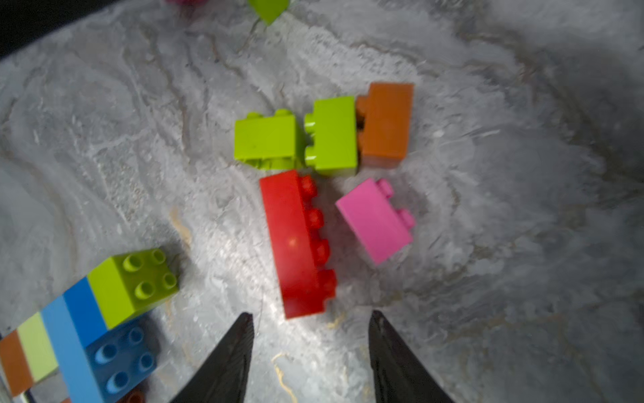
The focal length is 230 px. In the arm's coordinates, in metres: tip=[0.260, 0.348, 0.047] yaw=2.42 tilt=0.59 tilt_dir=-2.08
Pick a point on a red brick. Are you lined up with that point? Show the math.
Red brick: pixel (296, 244)
Spot straight below the gripper: (315, 319)
Offset right in the picture ≈ -0.010 m
Offset up in the picture ≈ 0.031 m
Picture right, in the arm's axes = (cos(yaw), sin(yaw)) = (cos(2.42), sin(2.42)) = (-0.751, 0.661)
Picture up, in the arm's axes = (-sin(yaw), cos(yaw)) = (-0.661, -0.751)
Move = offset right * picture right + offset up * picture up = -0.010 * (-0.751, 0.661) + 0.031 * (-0.661, -0.751) = (-0.013, -0.030) m
New position = tip + move = (0.260, 0.348) + (-0.013, -0.030) = (0.247, 0.318) m
Length of the move = sqrt((-0.013)^2 + (-0.030)^2) = 0.033 m
Lined up (within 0.02 m)? 0.033 >= 0.02, so no
